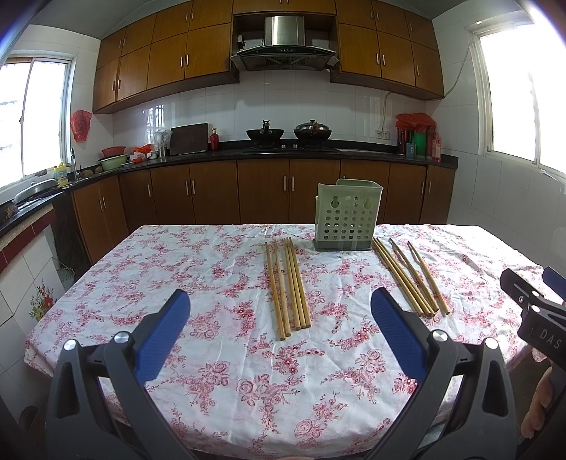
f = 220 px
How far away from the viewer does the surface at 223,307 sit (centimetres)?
approximately 28.9 centimeters
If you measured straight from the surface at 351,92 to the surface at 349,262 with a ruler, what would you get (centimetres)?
approximately 198.7 centimeters
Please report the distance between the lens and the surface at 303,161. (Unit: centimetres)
approximately 145.9 centimeters
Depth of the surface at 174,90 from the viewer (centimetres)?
approximately 157.8 centimeters
